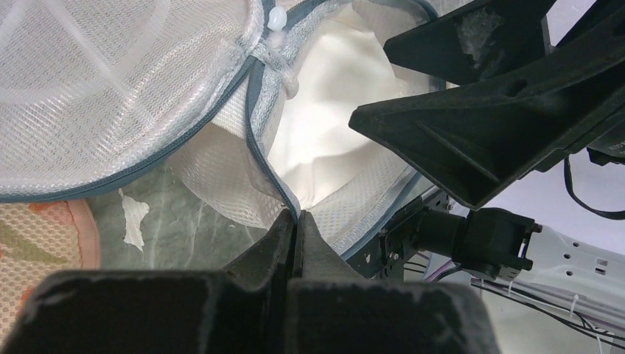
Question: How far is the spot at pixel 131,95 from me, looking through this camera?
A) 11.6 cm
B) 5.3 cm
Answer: A)

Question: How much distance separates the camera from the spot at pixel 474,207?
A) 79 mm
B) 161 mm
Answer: B)

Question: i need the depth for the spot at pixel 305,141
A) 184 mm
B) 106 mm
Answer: A)

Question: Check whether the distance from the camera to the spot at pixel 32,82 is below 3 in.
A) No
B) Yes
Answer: A)

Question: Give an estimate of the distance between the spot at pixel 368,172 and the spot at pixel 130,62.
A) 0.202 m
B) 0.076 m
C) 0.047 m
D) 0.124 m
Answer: D)

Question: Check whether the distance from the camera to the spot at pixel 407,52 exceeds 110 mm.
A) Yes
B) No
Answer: A)

